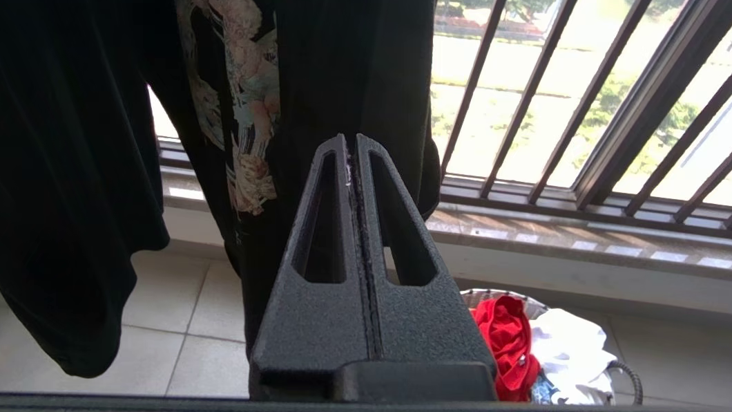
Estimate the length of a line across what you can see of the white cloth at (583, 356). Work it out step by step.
Physical size ~ 14.6 cm
Edges: (536, 356), (614, 356)
Size in pixels = 614 - 536 = 78 px
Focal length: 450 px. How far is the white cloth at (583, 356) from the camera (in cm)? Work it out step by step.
Distance from the camera = focal length * physical size / size in pixels = 450 * 14.6 / 78 = 84.2 cm
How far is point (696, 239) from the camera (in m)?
1.17
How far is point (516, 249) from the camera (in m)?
1.17
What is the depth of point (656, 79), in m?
0.94
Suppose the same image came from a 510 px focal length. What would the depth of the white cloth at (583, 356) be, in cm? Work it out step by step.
Distance from the camera = focal length * physical size / size in pixels = 510 * 14.6 / 78 = 95.5 cm
